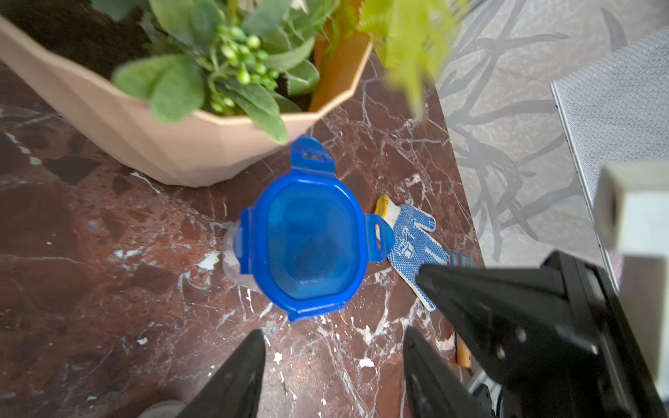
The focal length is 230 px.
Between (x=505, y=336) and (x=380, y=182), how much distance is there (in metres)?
0.288

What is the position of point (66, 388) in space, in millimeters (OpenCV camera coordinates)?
(-198, 125, 173)

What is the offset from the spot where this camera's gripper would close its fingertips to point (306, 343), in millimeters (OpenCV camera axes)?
(-31, 101, 186)

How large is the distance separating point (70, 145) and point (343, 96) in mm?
239

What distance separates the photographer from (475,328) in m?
0.162

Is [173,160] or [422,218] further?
[422,218]

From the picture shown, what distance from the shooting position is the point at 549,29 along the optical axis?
1.547ft

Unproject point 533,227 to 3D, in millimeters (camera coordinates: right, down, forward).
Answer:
(464, 41, 538)

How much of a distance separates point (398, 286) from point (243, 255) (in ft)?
1.031

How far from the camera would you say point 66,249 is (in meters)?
0.186

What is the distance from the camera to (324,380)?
28.6 centimetres

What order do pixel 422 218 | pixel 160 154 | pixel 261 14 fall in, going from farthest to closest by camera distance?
pixel 422 218, pixel 160 154, pixel 261 14

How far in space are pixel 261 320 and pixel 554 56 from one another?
69.7 cm

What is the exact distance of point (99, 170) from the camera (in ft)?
0.674

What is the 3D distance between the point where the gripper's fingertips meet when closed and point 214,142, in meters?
0.096

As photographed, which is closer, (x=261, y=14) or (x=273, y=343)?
(x=261, y=14)

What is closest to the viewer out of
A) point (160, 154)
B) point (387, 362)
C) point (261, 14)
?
point (261, 14)

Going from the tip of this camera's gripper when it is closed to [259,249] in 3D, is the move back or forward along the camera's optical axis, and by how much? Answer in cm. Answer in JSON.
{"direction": "forward", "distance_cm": 3.2}

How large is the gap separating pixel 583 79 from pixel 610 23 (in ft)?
0.349

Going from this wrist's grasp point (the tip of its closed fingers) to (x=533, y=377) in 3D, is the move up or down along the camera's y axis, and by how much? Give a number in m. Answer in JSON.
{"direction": "down", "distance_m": 0.042}

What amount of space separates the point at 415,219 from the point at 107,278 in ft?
1.370

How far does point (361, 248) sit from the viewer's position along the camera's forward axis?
0.543 feet

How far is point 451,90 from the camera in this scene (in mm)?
633

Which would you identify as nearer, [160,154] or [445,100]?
[160,154]

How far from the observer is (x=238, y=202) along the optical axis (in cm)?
26.6

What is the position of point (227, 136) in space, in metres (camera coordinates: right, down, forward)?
(-0.046, -0.030, 0.103)

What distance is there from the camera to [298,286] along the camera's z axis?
14.0cm
